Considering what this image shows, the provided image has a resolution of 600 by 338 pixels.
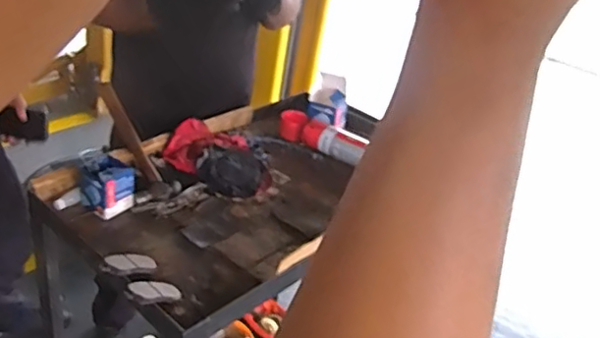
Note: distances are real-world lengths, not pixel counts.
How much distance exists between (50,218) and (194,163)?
304 millimetres

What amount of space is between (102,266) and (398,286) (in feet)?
2.485

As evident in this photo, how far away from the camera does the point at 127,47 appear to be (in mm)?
1241

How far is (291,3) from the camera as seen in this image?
1.406 metres

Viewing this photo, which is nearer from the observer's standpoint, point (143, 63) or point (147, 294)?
point (147, 294)

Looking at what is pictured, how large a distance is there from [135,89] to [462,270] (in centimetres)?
118.5

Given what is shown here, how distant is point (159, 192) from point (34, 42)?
836 mm

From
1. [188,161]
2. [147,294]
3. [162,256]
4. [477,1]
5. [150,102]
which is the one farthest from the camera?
[150,102]

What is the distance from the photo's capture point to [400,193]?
0.701 ft

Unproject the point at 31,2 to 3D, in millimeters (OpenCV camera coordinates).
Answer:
(-128, -80, 276)

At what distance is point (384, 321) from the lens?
20.7 cm

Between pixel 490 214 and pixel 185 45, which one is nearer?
pixel 490 214

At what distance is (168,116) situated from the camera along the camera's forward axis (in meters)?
1.370

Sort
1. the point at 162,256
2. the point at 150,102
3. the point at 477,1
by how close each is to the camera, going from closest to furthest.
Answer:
the point at 477,1 → the point at 162,256 → the point at 150,102

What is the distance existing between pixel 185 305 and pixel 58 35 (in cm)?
66.7

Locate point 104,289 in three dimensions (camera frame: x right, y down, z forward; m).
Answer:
(-0.555, 0.342, 1.622)

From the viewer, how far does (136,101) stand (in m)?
1.311

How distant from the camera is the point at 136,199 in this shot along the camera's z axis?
1.083 meters

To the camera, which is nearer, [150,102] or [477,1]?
[477,1]

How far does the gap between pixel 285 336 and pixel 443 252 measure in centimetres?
7.3

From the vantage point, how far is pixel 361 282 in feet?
0.705

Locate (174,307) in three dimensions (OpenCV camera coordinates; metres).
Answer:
(-0.192, 0.211, 0.885)

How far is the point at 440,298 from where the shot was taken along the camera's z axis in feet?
0.670
